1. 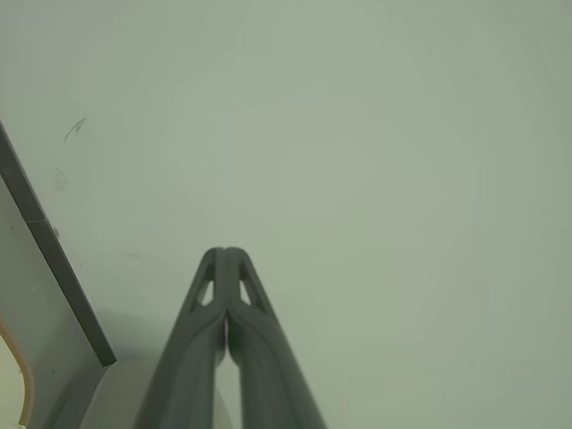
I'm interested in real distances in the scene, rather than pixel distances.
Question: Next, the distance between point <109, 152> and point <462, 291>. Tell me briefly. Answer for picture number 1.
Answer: Measured point to point, point <109, 152> and point <462, 291> are 0.658m apart.

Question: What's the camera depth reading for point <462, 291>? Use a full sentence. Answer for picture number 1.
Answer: Seen from the camera, point <462, 291> lies at a depth of 0.686m.

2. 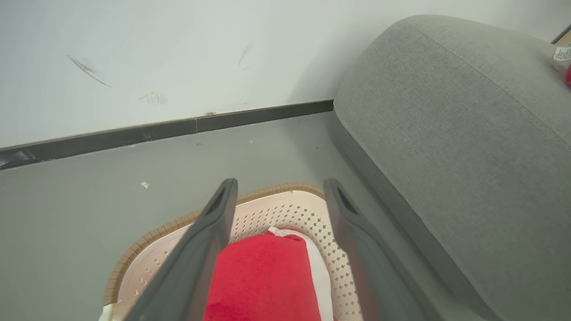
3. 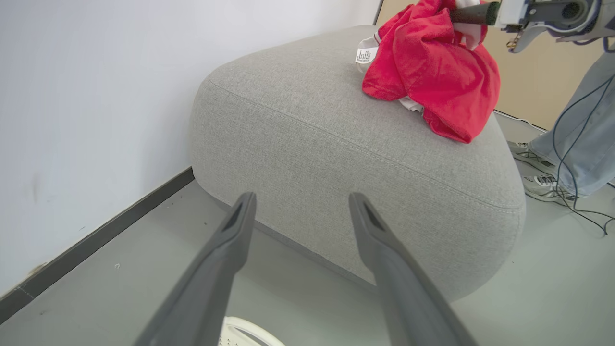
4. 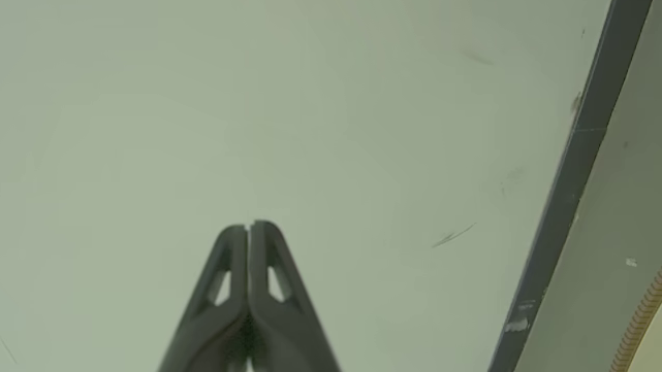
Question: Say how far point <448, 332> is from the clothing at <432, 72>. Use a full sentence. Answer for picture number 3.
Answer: The distance of point <448, 332> from the clothing at <432, 72> is about 0.305m.

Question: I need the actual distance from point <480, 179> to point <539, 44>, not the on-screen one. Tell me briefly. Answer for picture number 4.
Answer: The distance of point <480, 179> from point <539, 44> is about 0.155m.

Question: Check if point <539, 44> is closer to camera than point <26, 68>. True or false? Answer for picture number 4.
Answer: false

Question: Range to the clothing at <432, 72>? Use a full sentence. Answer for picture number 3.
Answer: Relative to the camera, the clothing at <432, 72> sits at a depth of 0.282m.

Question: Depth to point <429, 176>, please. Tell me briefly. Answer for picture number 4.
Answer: Point <429, 176> lies at roughly 0.622m from the camera.

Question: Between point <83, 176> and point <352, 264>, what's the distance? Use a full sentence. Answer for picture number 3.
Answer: A straight line from point <83, 176> to point <352, 264> would be 0.462m long.

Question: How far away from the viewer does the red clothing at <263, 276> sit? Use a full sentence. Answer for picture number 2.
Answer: Relative to the camera, the red clothing at <263, 276> sits at a depth of 0.306m.

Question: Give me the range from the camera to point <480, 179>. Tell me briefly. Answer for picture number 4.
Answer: The distance between the lens and point <480, 179> is 0.642m.

